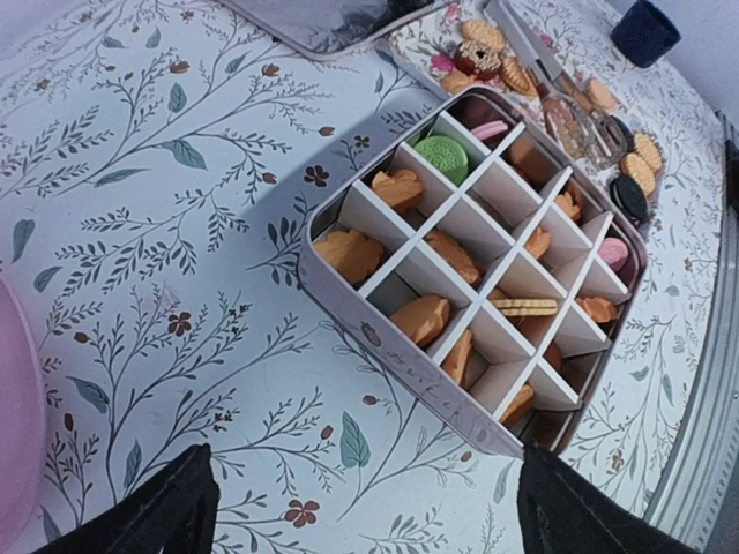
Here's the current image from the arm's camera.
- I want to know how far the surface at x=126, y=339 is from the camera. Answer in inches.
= 7.6
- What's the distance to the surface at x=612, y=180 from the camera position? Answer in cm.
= 31.6
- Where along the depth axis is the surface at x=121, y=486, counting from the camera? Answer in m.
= 0.167
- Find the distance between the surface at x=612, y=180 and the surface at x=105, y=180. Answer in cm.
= 41.8
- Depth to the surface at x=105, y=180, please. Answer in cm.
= 21.8
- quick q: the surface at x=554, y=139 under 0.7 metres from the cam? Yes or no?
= Yes.
